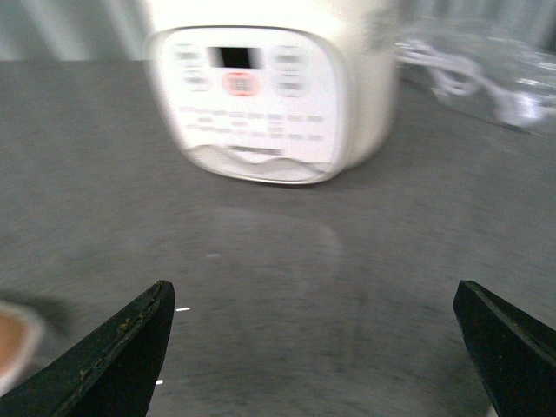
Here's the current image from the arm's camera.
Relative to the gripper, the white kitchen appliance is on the left.
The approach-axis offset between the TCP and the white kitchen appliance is 0.169 metres.
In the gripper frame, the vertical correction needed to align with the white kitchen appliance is 0.023 metres up.
